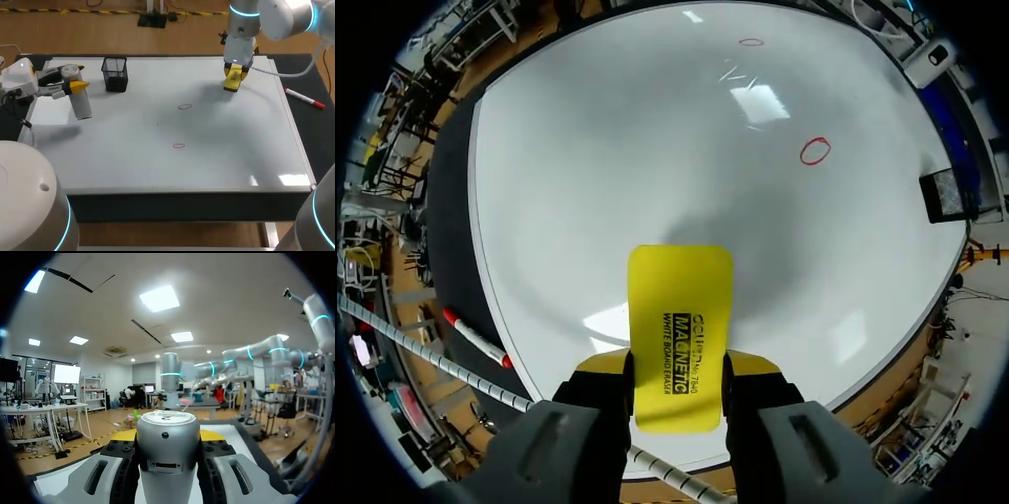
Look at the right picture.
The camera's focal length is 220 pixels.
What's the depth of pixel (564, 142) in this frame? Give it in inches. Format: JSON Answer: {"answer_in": 6.5}
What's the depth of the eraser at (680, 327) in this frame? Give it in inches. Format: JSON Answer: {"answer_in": 3.6}
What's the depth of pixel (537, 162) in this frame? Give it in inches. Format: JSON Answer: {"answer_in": 6.5}
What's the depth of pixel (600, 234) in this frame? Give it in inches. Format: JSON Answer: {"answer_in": 6.4}
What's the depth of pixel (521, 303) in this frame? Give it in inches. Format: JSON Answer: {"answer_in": 6.4}
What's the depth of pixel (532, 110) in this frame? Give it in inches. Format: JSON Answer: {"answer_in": 6.6}
